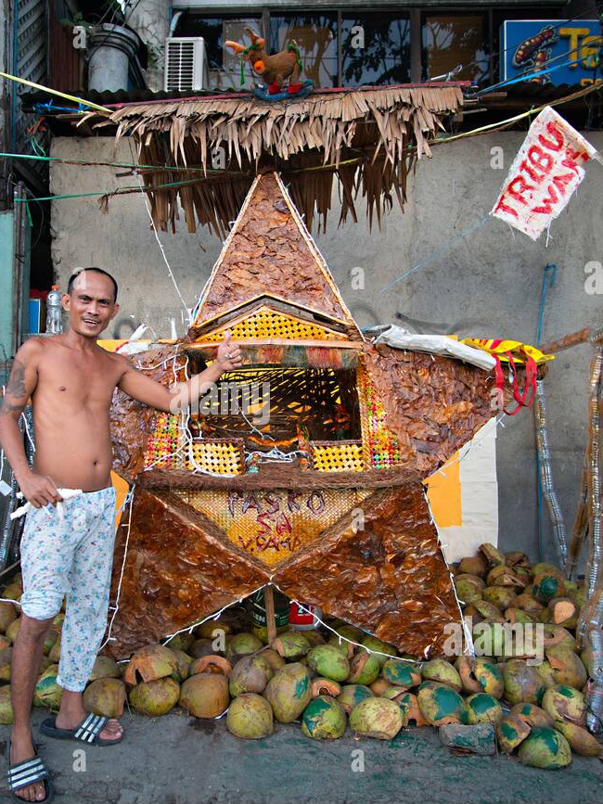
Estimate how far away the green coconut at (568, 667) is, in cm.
367.6
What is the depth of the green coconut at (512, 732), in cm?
320.3
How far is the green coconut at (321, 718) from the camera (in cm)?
337.5
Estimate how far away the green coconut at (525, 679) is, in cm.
357.4
